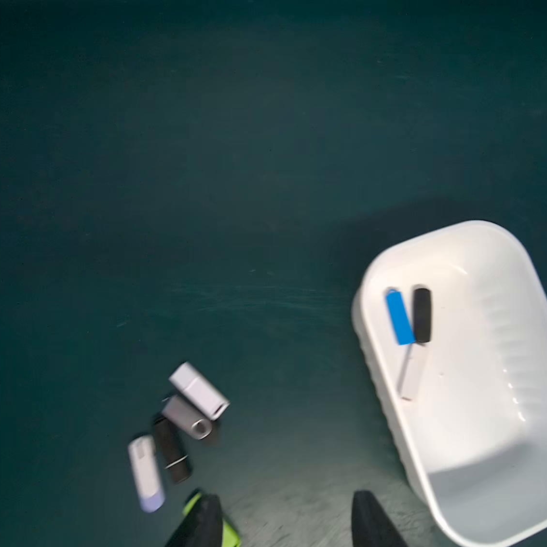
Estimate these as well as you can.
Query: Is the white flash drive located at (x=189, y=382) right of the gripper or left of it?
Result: left
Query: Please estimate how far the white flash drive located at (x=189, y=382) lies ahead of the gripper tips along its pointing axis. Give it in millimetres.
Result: Looks like 171 millimeters.
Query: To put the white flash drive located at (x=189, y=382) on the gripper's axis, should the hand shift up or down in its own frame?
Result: The gripper should go down.
